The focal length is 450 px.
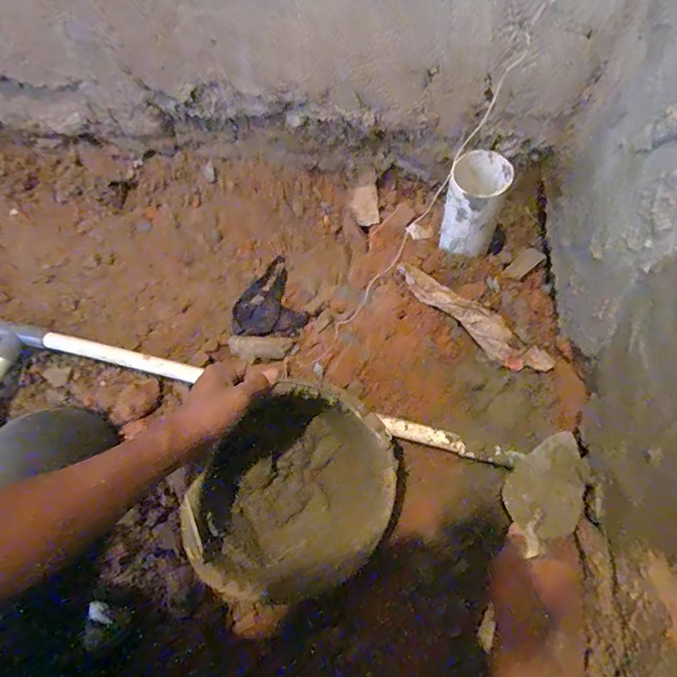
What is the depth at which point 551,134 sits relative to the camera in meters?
0.76

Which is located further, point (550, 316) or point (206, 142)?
point (206, 142)

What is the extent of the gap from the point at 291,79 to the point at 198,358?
499 mm

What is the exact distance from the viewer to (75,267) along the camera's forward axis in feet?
2.83

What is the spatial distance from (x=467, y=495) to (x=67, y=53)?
0.97 m

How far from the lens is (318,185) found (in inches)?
36.06

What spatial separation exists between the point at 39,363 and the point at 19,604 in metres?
0.36

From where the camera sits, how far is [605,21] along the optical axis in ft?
1.98

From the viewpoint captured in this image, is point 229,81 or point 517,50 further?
point 229,81

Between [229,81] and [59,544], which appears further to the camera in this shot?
[229,81]

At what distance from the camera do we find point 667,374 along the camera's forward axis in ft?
1.49

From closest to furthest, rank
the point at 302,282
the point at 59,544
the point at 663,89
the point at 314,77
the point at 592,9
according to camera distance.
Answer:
the point at 663,89 → the point at 592,9 → the point at 59,544 → the point at 314,77 → the point at 302,282

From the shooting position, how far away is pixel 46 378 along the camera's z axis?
74.7 centimetres

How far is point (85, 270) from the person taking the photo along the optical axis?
862 millimetres

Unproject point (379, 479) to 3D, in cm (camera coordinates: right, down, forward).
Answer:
(5.1, 17.6, 55.7)

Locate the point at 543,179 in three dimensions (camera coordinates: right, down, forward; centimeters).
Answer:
(38.5, -29.8, 83.6)

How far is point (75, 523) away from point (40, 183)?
70.9 centimetres

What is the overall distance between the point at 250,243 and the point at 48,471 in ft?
1.73

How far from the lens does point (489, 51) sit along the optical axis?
0.66 m

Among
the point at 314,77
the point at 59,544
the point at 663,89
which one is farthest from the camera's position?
the point at 314,77

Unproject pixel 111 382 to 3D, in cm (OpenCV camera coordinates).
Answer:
(-39.0, 7.6, 76.7)

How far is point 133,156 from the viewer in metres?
0.90

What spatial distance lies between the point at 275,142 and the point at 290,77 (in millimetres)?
137
